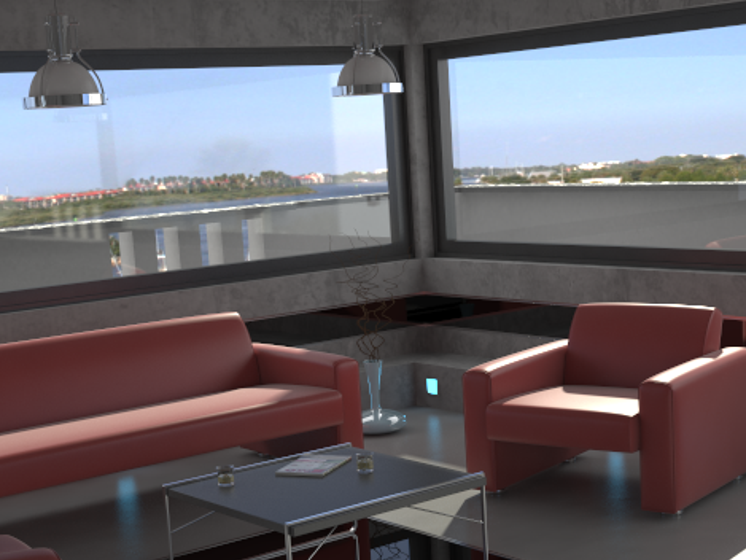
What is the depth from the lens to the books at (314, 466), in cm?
630.1
